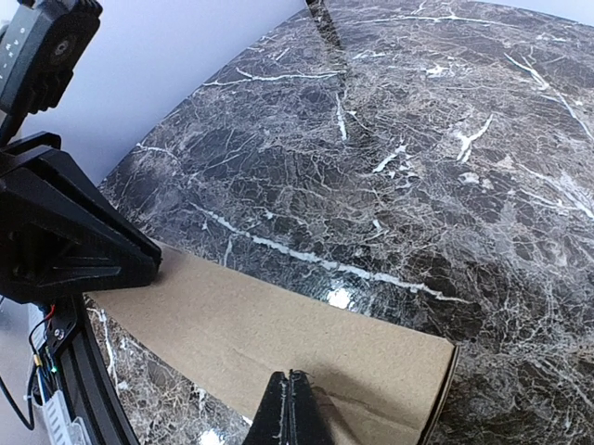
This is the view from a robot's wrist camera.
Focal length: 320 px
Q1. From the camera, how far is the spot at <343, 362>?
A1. About 94 mm.

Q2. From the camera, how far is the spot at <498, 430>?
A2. About 120 mm.

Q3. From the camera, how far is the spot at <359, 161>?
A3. About 268 mm.

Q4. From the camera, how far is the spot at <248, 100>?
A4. About 416 mm.

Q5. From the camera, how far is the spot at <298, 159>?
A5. About 302 mm.

